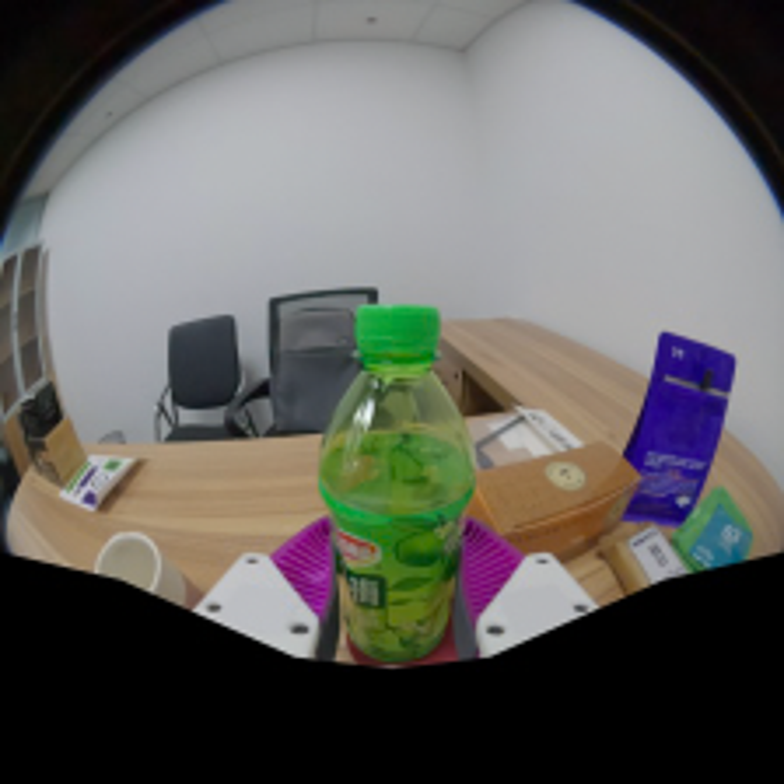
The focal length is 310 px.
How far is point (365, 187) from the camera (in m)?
1.196
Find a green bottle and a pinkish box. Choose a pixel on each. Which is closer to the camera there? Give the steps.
Green bottle: pixel (393, 491), depth ≈ 8.3 cm
Pinkish box: pixel (554, 491), depth ≈ 18.6 cm
Comparison: 8.3 < 18.6
Closer: green bottle
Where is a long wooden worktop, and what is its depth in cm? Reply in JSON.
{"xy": [211, 502], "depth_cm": 28.6}
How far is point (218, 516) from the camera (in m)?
0.266
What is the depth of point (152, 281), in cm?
115.5
